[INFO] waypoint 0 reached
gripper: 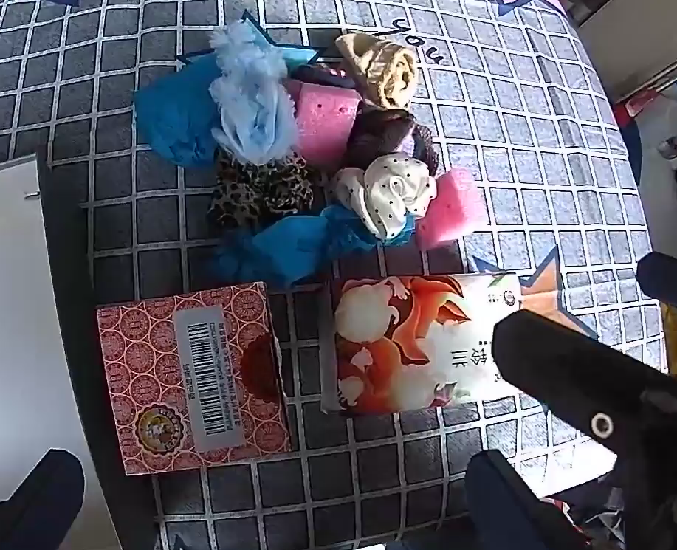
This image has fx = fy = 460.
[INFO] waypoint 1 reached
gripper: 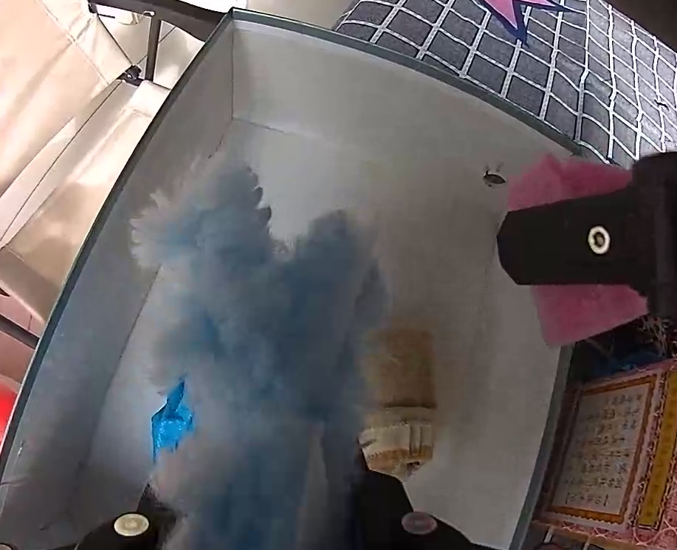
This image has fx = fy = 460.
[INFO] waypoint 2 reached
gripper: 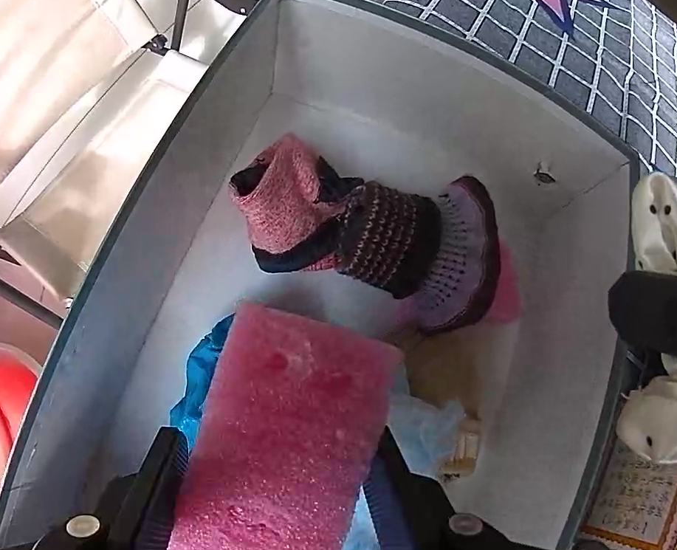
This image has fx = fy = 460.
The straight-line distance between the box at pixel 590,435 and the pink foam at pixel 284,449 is five inches.
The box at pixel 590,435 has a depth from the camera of six inches.
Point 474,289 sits eight inches from the camera.
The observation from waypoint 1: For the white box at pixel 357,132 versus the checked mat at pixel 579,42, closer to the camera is the white box.
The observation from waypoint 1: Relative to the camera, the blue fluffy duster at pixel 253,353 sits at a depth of four inches.
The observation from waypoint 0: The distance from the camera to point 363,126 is twelve inches.
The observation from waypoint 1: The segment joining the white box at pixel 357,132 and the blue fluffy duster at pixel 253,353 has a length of nine inches.
